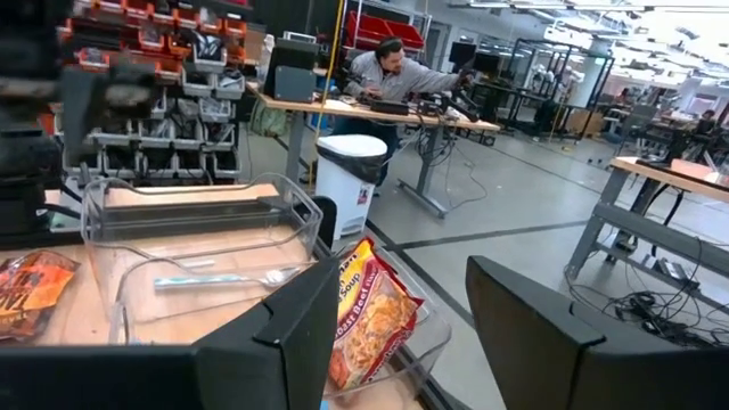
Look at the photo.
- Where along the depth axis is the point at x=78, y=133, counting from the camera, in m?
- That's 0.276 m.
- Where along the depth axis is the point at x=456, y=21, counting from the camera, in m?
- That's 4.870 m.
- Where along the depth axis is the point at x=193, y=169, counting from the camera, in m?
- That's 2.045 m.
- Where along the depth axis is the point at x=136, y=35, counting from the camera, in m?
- That's 1.704 m.
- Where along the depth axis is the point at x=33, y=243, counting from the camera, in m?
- That's 0.463 m.
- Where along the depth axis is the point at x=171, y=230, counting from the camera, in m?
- That's 0.550 m.
